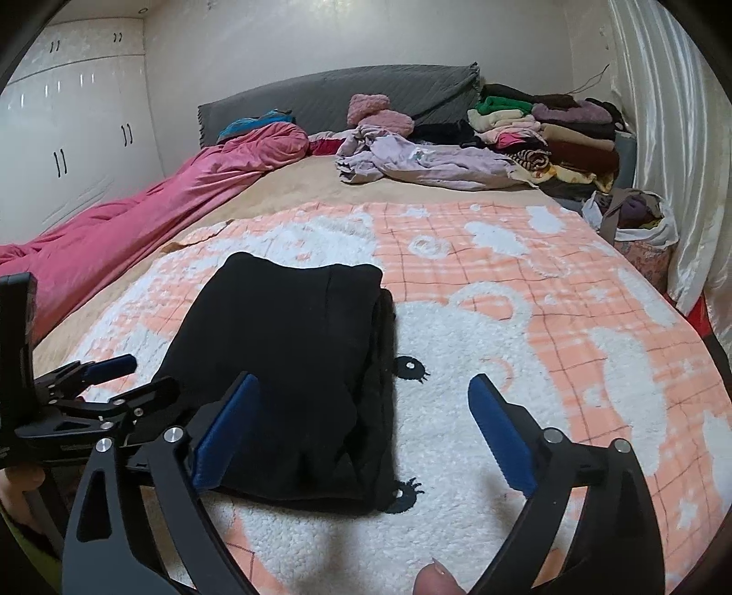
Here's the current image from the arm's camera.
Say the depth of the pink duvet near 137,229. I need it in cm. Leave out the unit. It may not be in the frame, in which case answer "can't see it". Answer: 57.1
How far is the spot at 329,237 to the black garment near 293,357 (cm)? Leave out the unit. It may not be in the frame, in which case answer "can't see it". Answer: 31.9
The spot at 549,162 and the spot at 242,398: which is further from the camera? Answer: spot at 549,162
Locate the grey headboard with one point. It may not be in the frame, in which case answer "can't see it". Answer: 343,96
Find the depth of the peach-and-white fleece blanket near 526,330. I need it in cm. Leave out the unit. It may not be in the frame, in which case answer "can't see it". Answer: 24.7
